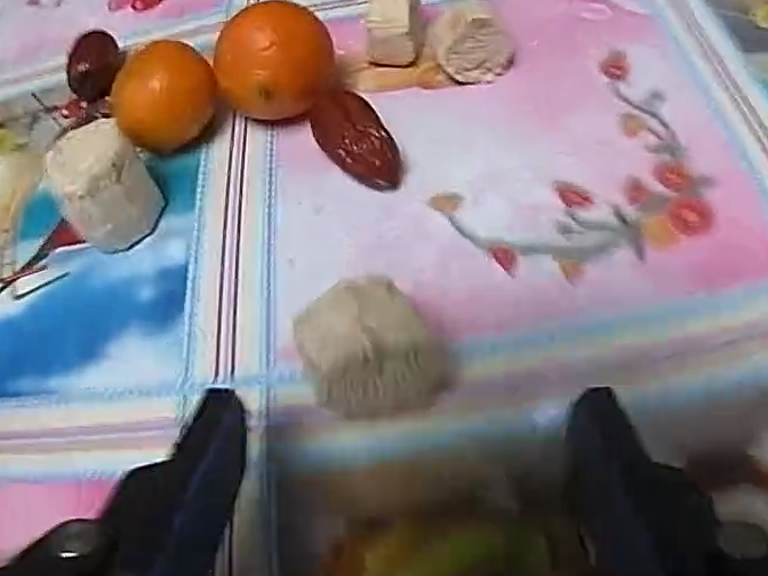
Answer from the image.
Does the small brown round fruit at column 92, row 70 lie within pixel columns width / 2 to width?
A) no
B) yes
A)
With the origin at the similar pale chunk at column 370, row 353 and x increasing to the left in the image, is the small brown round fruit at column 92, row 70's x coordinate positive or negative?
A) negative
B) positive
B)
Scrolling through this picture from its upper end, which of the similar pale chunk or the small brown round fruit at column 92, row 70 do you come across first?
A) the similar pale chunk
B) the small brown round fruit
B)
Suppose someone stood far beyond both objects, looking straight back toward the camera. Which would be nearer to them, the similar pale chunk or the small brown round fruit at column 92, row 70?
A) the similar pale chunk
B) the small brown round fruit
B)
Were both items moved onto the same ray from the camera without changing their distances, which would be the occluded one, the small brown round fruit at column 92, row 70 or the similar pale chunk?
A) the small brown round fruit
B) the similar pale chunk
A)
